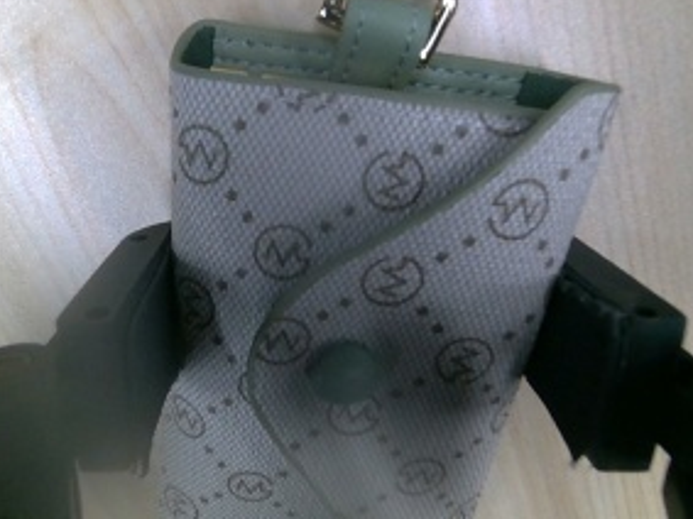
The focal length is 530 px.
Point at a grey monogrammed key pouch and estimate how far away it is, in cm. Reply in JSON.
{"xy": [378, 204], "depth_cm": 6.6}
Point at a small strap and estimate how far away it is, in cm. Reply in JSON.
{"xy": [385, 33], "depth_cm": 6.5}
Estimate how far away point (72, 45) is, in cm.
9.1
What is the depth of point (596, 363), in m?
0.067
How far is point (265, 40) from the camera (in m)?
0.070
